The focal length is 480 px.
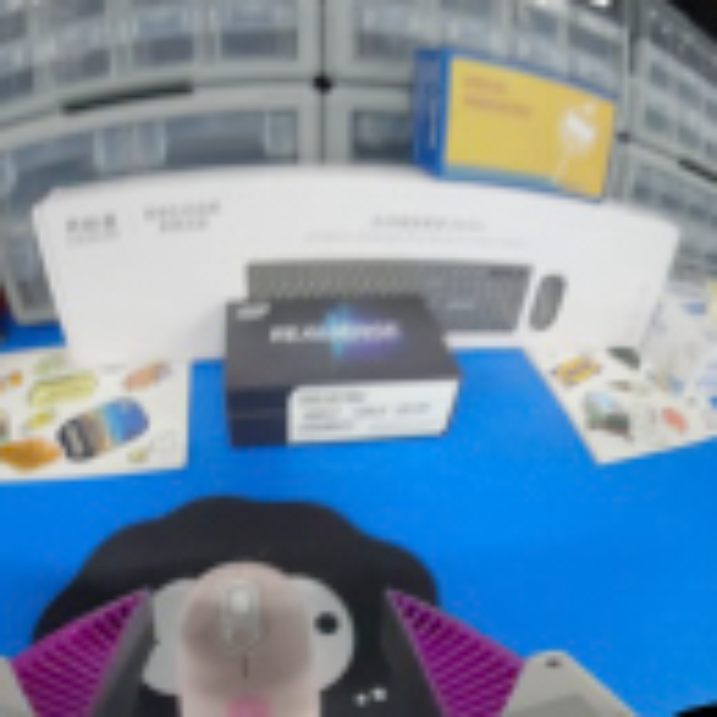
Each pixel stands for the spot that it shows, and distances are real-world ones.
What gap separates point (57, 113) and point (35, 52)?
0.193 feet

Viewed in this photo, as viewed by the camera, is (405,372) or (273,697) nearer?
(273,697)

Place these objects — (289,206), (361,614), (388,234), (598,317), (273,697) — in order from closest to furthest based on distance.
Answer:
1. (273,697)
2. (361,614)
3. (289,206)
4. (388,234)
5. (598,317)

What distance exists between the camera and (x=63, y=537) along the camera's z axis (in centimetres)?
22.7

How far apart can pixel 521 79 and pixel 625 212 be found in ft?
0.51

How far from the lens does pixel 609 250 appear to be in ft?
1.21

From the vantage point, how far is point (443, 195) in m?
0.32

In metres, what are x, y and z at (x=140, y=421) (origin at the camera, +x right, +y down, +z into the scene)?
(-0.149, 0.042, 0.307)

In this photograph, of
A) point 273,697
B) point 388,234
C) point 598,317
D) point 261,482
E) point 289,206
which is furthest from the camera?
point 598,317

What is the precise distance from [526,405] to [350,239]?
0.18 m

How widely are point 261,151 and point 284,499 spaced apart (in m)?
0.25

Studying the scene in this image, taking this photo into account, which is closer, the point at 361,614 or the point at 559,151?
the point at 361,614

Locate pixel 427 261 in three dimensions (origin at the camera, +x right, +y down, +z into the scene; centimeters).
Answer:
(5.2, -7.1, 34.8)

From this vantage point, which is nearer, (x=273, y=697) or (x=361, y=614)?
(x=273, y=697)

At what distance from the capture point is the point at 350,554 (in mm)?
244

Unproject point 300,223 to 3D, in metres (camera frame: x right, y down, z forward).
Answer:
(-0.036, -0.091, 0.313)

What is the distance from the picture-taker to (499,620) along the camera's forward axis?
0.22 m

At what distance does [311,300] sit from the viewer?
342 mm

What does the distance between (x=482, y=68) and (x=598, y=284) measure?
0.696 feet

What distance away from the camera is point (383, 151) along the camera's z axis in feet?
1.16

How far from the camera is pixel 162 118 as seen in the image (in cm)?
30.4

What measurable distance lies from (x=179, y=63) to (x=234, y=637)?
362 millimetres

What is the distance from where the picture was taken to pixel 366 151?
1.152ft
